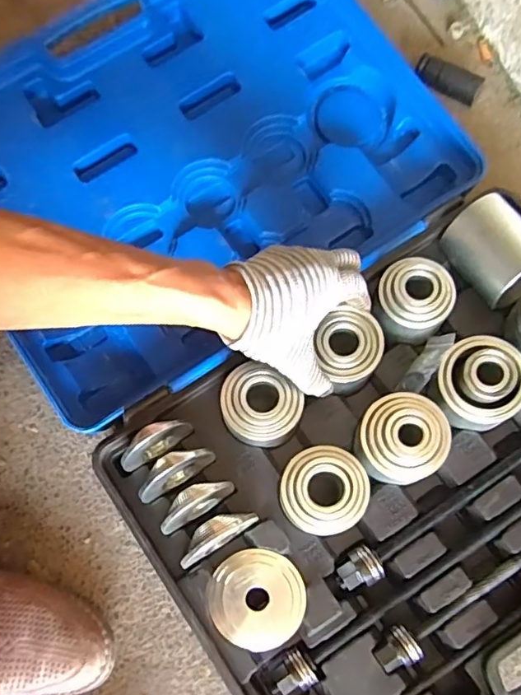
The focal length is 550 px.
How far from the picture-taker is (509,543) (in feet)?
1.52

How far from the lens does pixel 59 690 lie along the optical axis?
0.42m

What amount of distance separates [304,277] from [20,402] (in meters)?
0.32

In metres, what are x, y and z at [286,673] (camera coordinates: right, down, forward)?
(0.022, 0.285, 0.422)

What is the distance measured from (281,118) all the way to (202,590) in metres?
0.51

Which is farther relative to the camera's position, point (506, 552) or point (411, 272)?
point (411, 272)

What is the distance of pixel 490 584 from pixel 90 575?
0.37 m

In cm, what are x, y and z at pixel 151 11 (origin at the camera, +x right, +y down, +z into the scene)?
(-12.1, -34.7, 67.9)

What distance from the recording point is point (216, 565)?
46.0cm

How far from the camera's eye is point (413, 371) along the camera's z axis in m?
0.52

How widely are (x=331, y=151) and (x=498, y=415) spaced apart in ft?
1.09

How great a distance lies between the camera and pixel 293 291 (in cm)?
44.6

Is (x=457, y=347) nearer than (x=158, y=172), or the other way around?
(x=457, y=347)

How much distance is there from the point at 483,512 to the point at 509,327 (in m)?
0.18

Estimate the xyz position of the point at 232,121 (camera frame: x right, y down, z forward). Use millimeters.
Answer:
(-32, -230, 659)

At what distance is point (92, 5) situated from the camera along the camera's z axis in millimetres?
658

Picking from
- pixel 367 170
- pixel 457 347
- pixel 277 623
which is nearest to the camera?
pixel 277 623

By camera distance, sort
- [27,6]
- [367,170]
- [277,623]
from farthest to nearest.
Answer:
1. [27,6]
2. [367,170]
3. [277,623]

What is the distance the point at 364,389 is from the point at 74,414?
284mm

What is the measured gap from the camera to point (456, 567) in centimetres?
45.7

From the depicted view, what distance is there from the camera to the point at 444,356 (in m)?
0.51

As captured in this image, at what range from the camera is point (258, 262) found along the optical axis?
1.542 feet
